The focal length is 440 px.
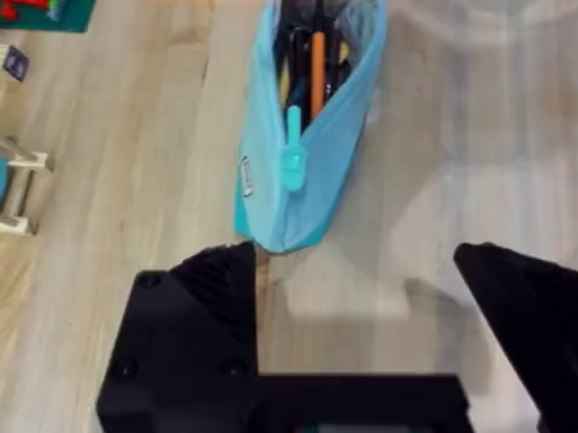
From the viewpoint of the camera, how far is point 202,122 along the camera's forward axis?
42.7 centimetres

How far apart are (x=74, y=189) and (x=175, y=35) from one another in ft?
0.63

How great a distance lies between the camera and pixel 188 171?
414 mm

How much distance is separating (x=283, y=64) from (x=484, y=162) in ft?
0.64

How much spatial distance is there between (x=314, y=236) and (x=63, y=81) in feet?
1.07

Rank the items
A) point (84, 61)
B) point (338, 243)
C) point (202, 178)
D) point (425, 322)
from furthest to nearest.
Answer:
point (84, 61)
point (202, 178)
point (338, 243)
point (425, 322)

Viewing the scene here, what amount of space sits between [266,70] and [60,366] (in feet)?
1.01

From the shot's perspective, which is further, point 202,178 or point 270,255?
point 202,178

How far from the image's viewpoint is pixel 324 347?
356 mm

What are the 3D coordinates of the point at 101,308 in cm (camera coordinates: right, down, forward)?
(-17.0, 8.4, 38.6)

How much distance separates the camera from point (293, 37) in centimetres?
40.4

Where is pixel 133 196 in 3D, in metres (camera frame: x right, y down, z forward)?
(-0.151, -0.019, 0.414)

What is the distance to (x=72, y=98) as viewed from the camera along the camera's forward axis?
1.486 feet

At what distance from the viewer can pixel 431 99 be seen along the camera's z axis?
406 mm

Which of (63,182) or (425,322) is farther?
(63,182)

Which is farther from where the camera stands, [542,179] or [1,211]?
[1,211]

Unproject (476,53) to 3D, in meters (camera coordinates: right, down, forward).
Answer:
(0.169, -0.148, 0.413)

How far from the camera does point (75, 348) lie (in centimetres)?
37.9

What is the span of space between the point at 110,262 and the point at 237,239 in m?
0.12

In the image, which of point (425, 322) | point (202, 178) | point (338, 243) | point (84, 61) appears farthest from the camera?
point (84, 61)

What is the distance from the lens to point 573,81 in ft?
1.30

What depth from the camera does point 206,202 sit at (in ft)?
1.32

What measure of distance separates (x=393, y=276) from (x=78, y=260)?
0.29 metres
